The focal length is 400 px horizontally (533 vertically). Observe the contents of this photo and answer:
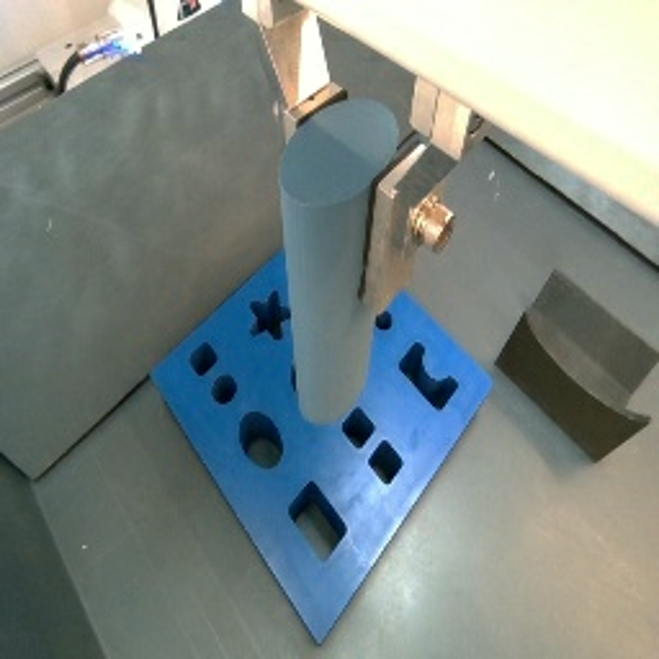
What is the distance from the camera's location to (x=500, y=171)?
1.844 feet

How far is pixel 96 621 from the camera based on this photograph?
1.094 ft

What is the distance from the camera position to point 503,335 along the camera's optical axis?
0.451 metres

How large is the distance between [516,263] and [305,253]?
17.51 inches

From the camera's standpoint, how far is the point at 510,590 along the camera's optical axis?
34.5 centimetres

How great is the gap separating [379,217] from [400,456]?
0.256 m

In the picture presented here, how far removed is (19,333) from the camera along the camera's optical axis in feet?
1.150

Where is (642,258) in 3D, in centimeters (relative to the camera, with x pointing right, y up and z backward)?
(39.8, 6.9, -49.5)

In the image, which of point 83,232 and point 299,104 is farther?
point 83,232

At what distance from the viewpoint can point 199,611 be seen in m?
0.337

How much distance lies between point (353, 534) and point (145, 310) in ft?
0.870

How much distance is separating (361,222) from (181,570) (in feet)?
1.057

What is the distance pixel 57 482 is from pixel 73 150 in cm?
23.3

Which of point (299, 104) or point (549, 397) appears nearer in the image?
point (299, 104)

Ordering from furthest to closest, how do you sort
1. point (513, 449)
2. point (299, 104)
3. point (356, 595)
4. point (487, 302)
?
1. point (487, 302)
2. point (513, 449)
3. point (356, 595)
4. point (299, 104)

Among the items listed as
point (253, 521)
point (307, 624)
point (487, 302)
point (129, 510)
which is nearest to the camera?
point (307, 624)

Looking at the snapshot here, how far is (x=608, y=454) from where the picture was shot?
1.298 ft

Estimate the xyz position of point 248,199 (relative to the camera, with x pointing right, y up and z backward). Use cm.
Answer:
(-8.4, 11.4, -46.1)

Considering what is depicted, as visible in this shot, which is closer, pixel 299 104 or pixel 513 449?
pixel 299 104

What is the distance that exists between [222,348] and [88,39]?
0.582 m

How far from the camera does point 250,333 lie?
1.293 ft

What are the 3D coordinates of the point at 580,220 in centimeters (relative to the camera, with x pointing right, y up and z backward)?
(34.0, 11.1, -52.5)

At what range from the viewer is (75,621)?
322 millimetres
